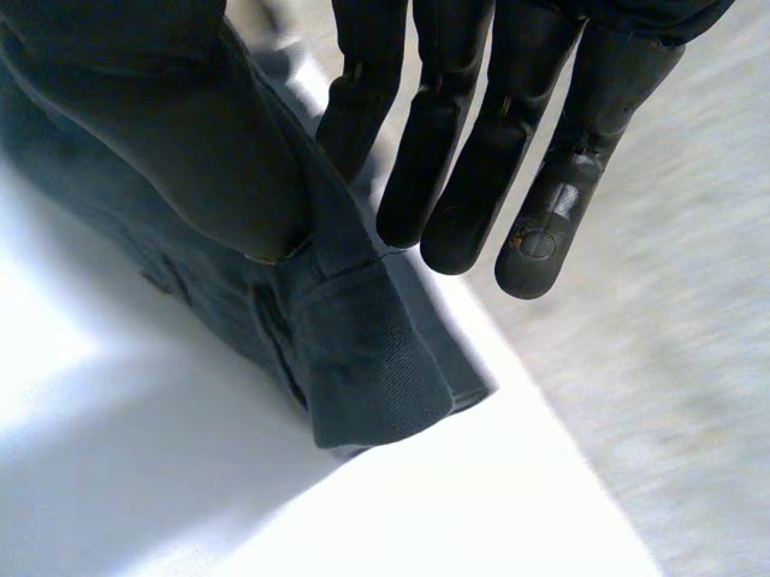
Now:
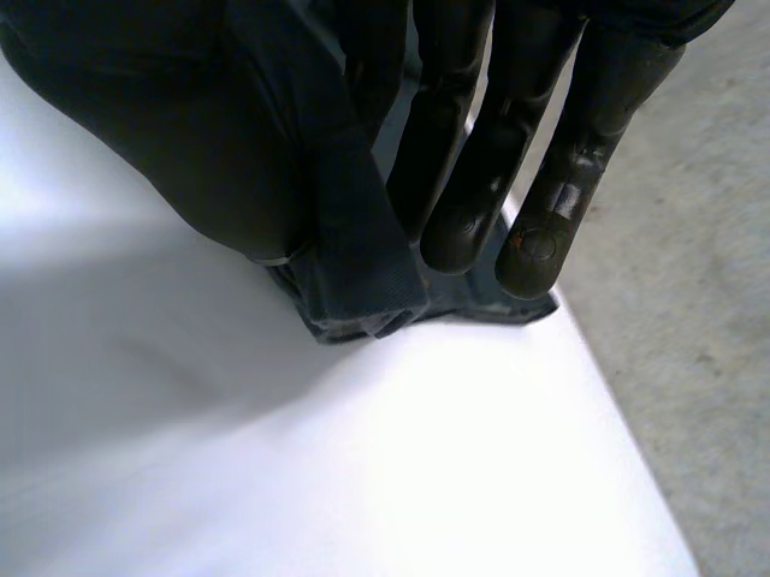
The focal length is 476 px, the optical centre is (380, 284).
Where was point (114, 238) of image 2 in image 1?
[125, 447]
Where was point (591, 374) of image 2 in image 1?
[574, 463]
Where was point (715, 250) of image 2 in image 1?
[664, 332]
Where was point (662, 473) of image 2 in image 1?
[660, 555]
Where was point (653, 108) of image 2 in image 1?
[587, 212]
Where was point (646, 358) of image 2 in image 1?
[623, 440]
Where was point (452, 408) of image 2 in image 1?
[444, 538]
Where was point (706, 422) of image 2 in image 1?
[691, 498]
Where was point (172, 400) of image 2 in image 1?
out of view
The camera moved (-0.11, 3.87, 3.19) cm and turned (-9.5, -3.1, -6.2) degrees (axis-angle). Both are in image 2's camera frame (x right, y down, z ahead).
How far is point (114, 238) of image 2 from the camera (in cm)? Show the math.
Same point in image 1: (125, 447)
Lens distortion: small
With the camera's turn undone = (125, 447) rotated by (9.5, 3.1, 6.2) degrees = (155, 335)
Disparity in y = 335 - 238 = 97 px
Pixels from centre = 335 - 284 = 51 px
Depth = (focal length × move down - pixels from centre × move ahead) / disparity = (476 × 3.87 - 51 × 3.19) / 97 = (1842.12 - 162.69) / 97 = 1679.43 / 97 = 17.3 cm
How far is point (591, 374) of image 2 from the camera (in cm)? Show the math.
Same point in image 1: (574, 463)
Lens distortion: small
With the camera's turn undone = (574, 463) rotated by (9.5, 3.1, 6.2) degrees = (578, 401)
Disparity in y = 401 - 374 = 27 px
Pixels from centre = 401 - 284 = 117 px
Depth = (focal length × move down - pixels from centre × move ahead) / disparity = (476 × 3.87 - 117 × 3.19) / 27 = (1842.12 - 373.23) / 27 = 1468.89 / 27 = 54.4 cm
